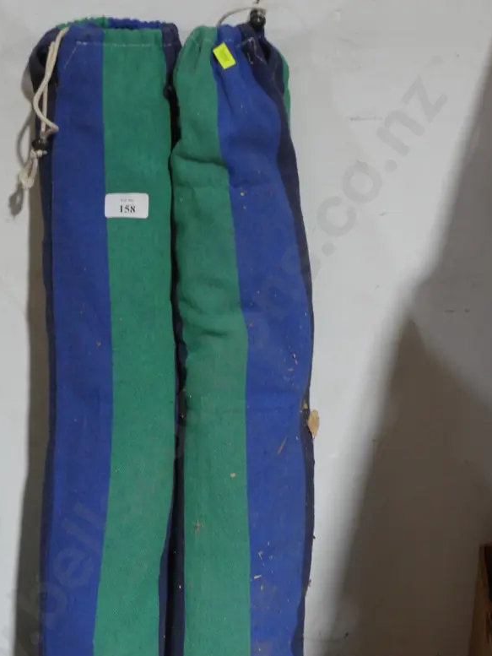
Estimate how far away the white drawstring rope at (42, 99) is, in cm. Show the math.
Endpoints: (61, 28), (31, 188)
True size ≈ 15.0 cm
Size in the image = √((61 − 31)² + (188 − 28)²) = 163 px
Focal length ≈ 1750 px
Depth = focal length × true size ÷ size in the image = 1750 × 15.0 ÷ 163 = 161.0 cm
